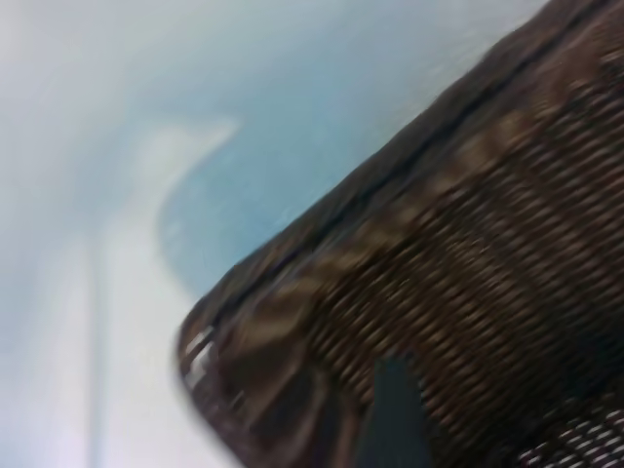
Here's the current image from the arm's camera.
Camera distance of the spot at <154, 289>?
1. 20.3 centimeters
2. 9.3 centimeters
1
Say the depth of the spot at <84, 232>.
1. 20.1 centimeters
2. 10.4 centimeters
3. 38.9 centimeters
1
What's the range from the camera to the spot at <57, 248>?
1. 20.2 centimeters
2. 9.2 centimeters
1
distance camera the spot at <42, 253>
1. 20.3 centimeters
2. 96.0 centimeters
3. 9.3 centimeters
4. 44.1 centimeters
1
